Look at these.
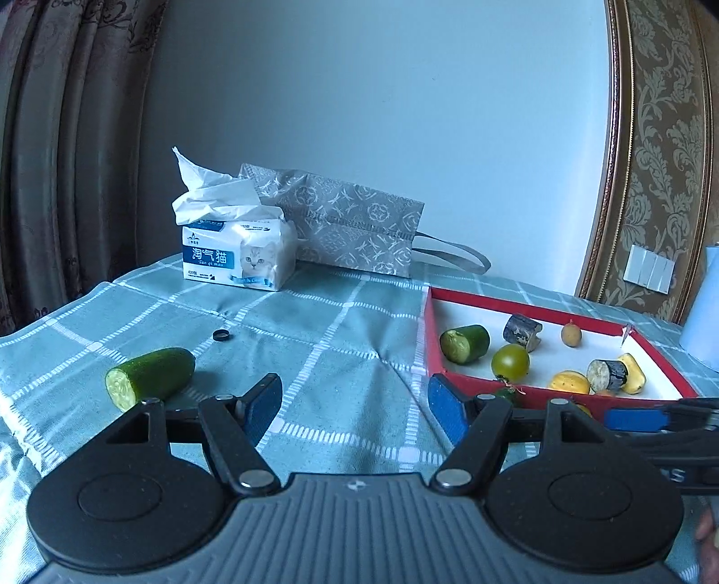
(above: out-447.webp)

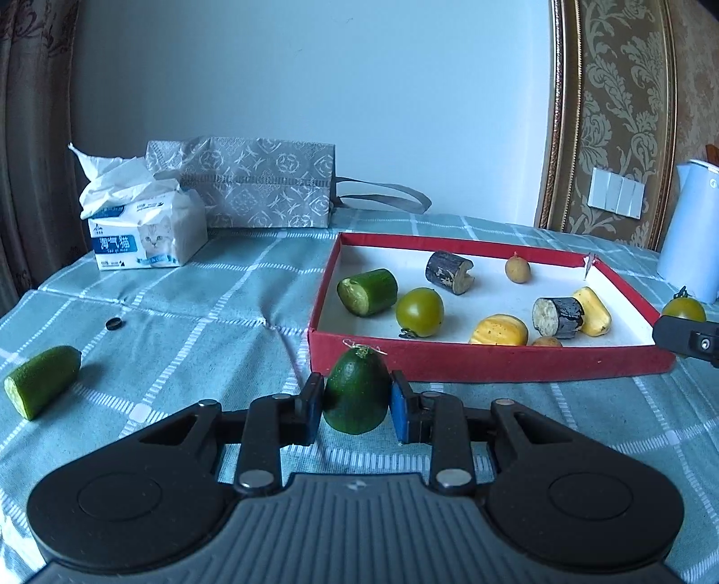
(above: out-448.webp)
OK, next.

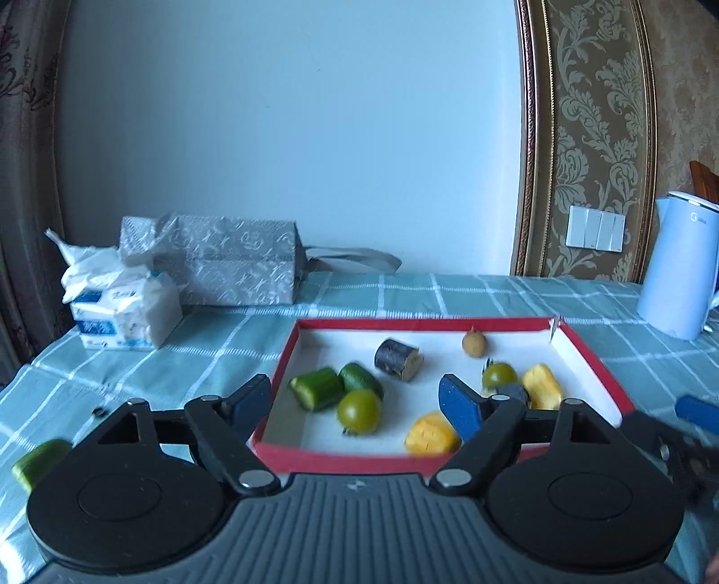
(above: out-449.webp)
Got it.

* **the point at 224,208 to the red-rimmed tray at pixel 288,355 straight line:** 548 millimetres
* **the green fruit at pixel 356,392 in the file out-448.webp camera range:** 128 millimetres
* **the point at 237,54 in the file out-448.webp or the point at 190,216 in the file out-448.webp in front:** The point at 190,216 in the file out-448.webp
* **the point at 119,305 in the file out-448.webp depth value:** 263 millimetres
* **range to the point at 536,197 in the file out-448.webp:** 621 millimetres
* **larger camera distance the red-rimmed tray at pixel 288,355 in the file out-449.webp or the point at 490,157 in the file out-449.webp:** The point at 490,157 in the file out-449.webp
